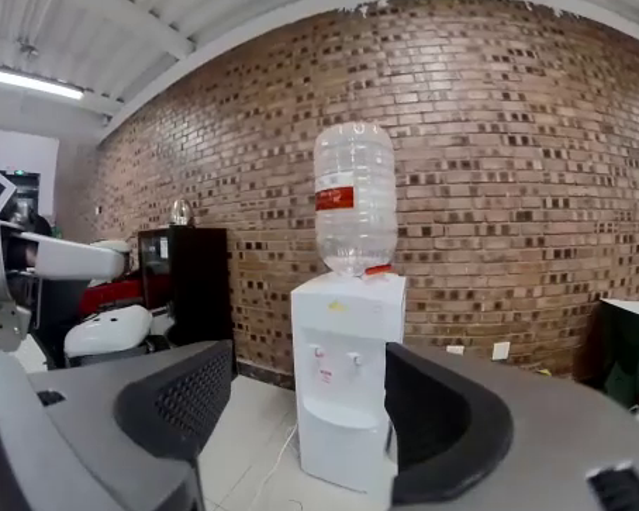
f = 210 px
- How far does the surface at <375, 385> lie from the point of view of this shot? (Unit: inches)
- 21 in
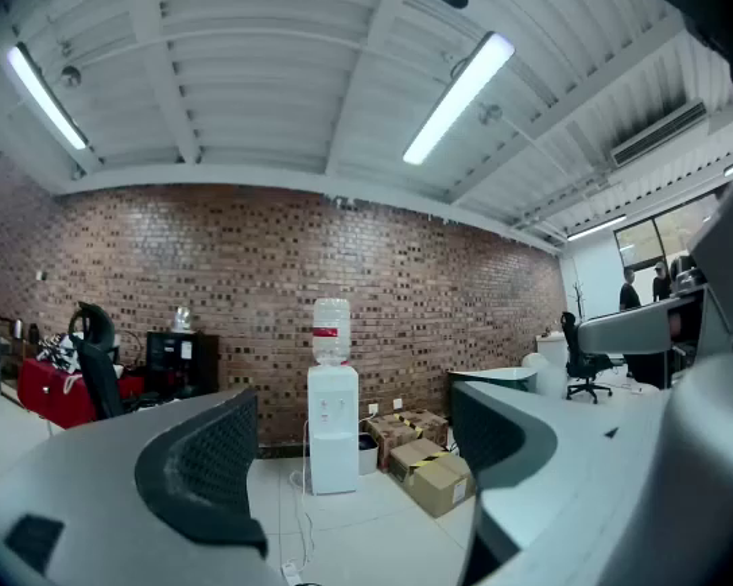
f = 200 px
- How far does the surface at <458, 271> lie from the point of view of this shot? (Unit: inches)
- 93 in
